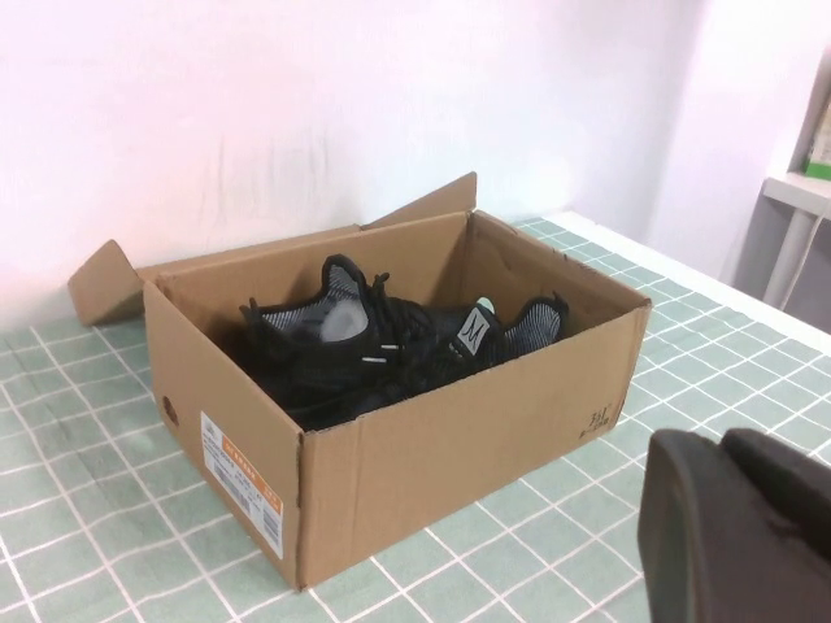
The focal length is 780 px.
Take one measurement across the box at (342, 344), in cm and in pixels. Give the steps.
Physical size ≈ 34.4 cm
Endpoints: (172, 434), (538, 242)
Size in the image = √((538 - 172)² + (434 - 242)²) = 413 px
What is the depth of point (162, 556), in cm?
49.7
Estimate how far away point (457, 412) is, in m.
0.50
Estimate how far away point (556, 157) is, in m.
1.06
